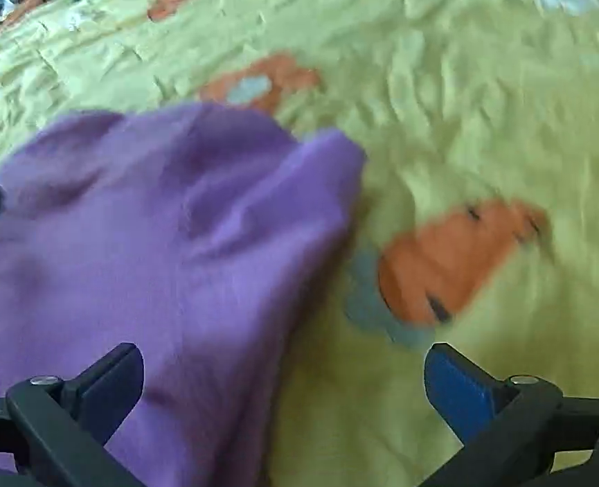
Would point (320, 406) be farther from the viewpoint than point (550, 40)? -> no
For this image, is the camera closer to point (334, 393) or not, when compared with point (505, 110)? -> yes
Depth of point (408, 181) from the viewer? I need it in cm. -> roughly 24.0 centimetres
